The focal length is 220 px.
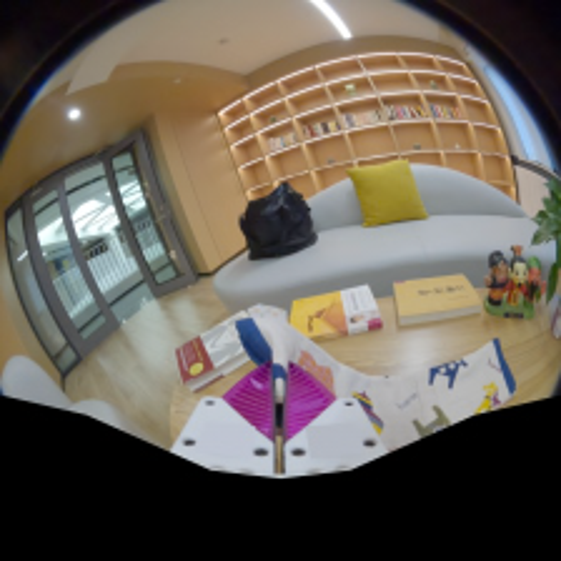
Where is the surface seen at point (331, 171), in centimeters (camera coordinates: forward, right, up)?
(249.6, 64.8, 137.5)

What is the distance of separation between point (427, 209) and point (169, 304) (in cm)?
255.0

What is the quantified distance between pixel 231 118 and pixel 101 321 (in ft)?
10.776

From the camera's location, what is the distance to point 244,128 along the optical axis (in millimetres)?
2624

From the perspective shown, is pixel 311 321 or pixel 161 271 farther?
pixel 161 271

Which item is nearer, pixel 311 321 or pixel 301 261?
pixel 311 321

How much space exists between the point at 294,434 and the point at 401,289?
0.471 metres

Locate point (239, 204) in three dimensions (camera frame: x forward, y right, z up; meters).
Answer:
(2.838, -0.569, 1.033)

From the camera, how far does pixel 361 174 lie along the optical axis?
1104mm

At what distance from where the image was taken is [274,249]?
110.0 cm

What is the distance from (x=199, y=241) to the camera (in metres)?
2.371

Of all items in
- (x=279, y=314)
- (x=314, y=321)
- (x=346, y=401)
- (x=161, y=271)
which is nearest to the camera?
(x=346, y=401)

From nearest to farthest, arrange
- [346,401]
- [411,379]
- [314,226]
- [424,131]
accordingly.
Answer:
[346,401] < [411,379] < [314,226] < [424,131]

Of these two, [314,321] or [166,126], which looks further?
[166,126]

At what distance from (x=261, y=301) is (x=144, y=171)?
2.260 m

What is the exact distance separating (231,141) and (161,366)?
2889 mm

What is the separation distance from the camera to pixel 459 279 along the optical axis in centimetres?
39.2

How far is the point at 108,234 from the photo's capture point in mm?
2329

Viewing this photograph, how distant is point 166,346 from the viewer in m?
1.477

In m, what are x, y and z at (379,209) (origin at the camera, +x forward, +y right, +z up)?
(1.097, 0.553, 0.396)

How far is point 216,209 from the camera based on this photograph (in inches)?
100.24

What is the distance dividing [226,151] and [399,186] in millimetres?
2471

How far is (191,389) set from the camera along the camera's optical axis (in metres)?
0.387
